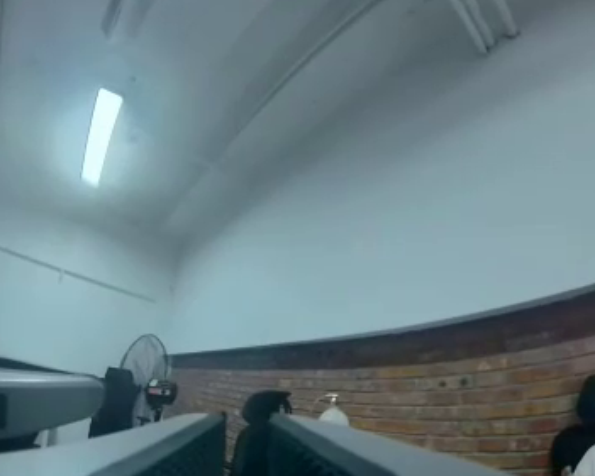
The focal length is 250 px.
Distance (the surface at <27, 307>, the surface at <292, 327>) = 286.0 cm
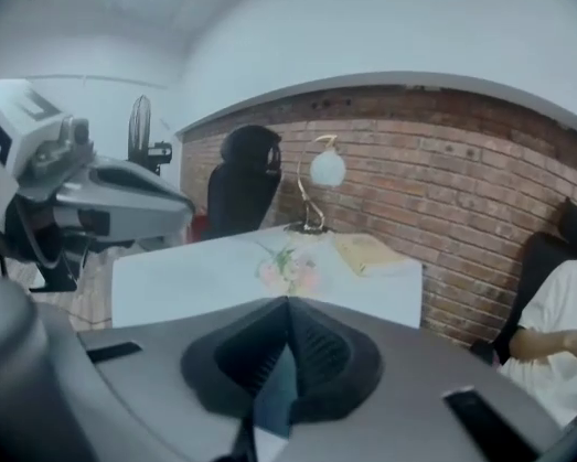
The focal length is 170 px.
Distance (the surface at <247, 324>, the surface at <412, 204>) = 71.4 cm
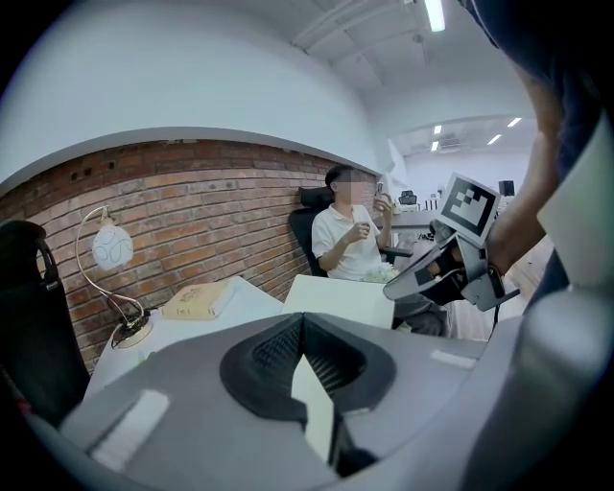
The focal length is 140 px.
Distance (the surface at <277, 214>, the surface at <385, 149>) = 252.2 cm
